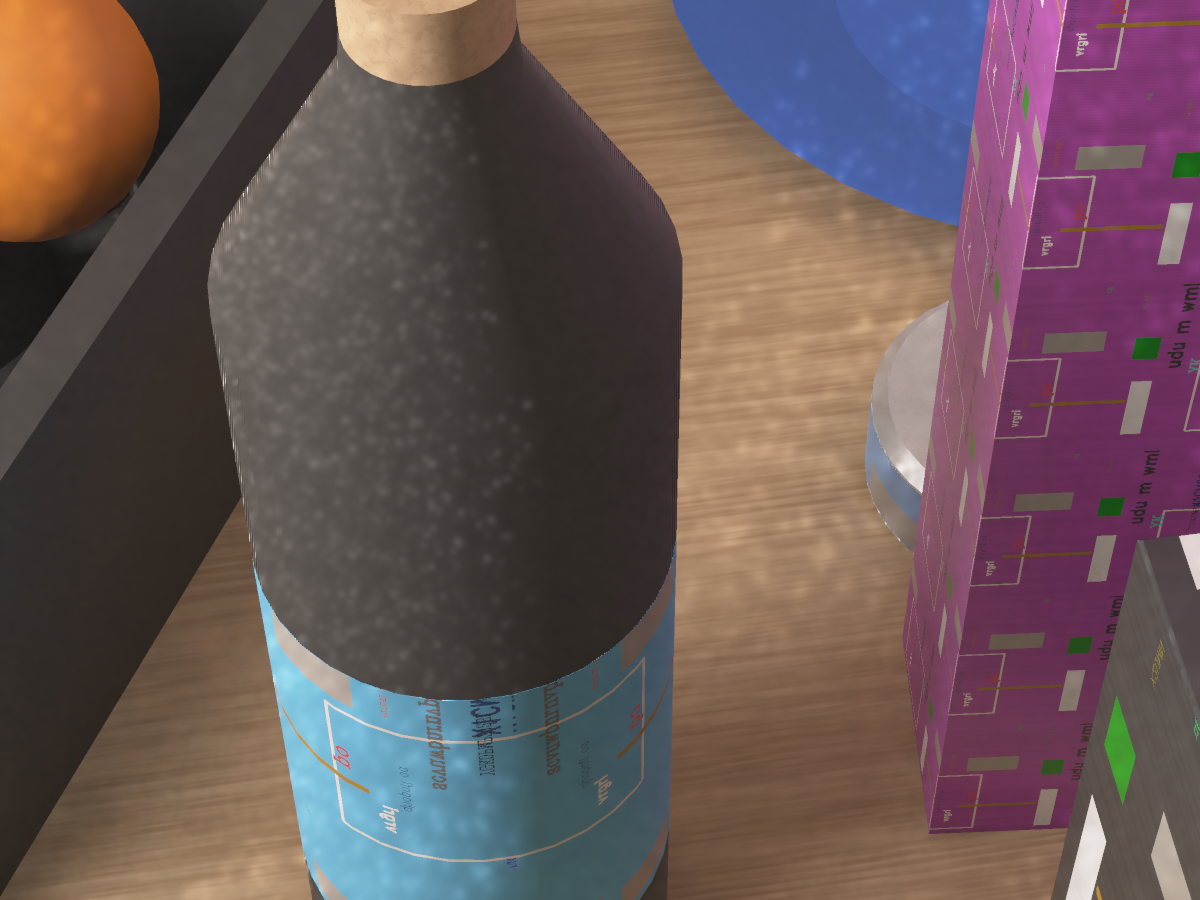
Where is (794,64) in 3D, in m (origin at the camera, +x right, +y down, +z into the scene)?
(0.060, -0.118, 0.873)

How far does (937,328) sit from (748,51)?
13.9 centimetres

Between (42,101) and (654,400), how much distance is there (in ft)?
0.77

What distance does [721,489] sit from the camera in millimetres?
787

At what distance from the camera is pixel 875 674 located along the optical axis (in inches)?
29.47

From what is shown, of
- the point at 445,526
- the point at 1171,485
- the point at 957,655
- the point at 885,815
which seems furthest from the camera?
the point at 885,815

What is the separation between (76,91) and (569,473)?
237 mm

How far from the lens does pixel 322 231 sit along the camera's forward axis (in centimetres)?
48.9

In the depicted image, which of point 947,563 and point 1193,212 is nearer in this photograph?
point 1193,212

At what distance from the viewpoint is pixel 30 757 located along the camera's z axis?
2.301 feet

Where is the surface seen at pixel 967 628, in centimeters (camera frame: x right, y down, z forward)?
(8.4, 4.1, 64.6)

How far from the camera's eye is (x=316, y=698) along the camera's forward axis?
1.906ft

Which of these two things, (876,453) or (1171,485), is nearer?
(1171,485)

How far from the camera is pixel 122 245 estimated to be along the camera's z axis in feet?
2.24

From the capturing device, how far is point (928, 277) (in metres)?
0.83

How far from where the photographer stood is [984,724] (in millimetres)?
678

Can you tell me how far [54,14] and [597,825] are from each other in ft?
0.80

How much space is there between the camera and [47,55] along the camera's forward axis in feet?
2.27

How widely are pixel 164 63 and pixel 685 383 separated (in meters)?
0.17

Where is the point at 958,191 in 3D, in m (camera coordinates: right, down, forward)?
(0.105, -0.076, 0.835)

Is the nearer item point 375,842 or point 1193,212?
point 1193,212

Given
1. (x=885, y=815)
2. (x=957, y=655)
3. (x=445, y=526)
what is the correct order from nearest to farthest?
(x=445, y=526)
(x=957, y=655)
(x=885, y=815)

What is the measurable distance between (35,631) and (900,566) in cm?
23.5
